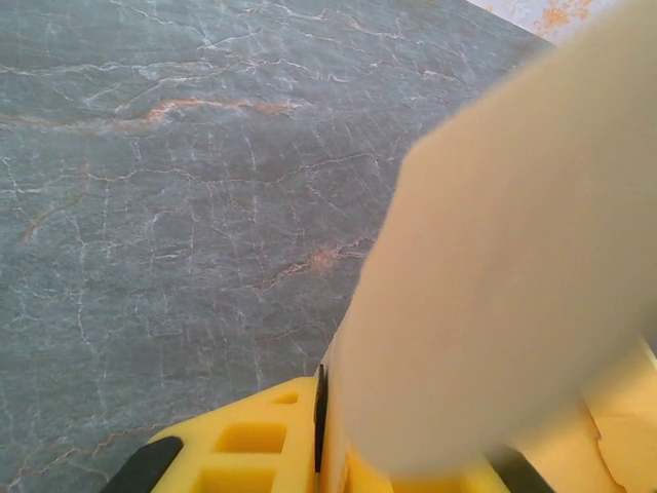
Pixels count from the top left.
Depth-wise, the spot at (85, 26) exceeds the spot at (125, 185) by 3.2 cm.
From where the picture was taken, the spot at (290, 335) is about 18.0 cm away.
Along the camera's viewing axis, the spot at (124, 316) is 15.7 cm out.
Between the spot at (42, 58) and the spot at (392, 58), the more distant from the lens is the spot at (392, 58).
The range from the camera to the spot at (310, 347) is 18.1 cm.
